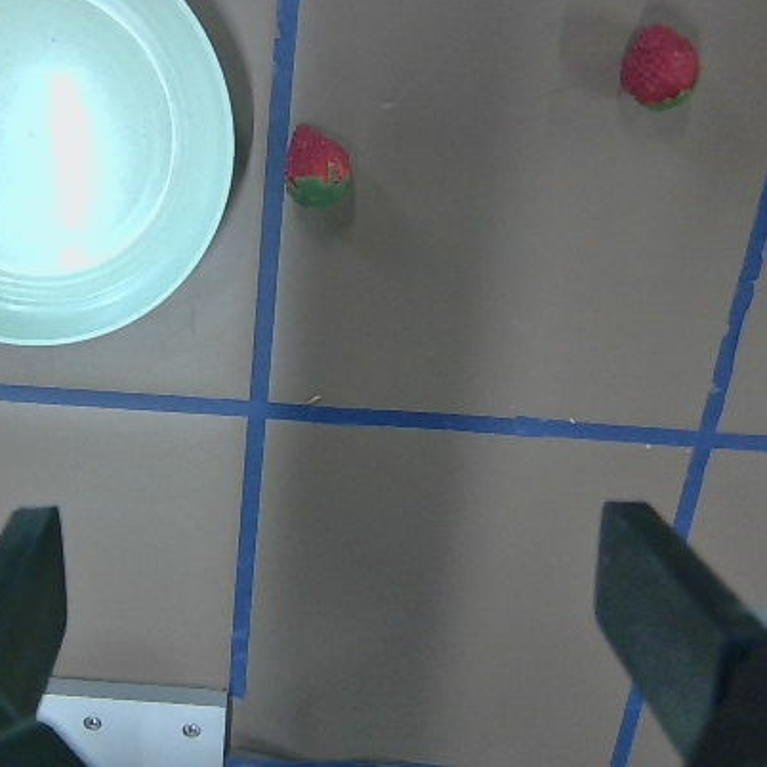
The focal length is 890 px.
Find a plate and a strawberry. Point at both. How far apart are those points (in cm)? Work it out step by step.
Plate: pixel (18, 117), depth: about 41.8 cm
Strawberry: pixel (659, 75), depth: about 38.1 cm
Difference across the image: about 28.4 cm
Depth difference = 41.8 - 38.1 = 3.7 cm
Distance = sqrt(difference across the image^2 + depth difference^2) = sqrt(28.4^2 + 3.7^2) = 28.6 cm
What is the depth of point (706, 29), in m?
0.402
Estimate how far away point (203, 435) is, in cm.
47.8
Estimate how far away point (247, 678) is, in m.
0.533
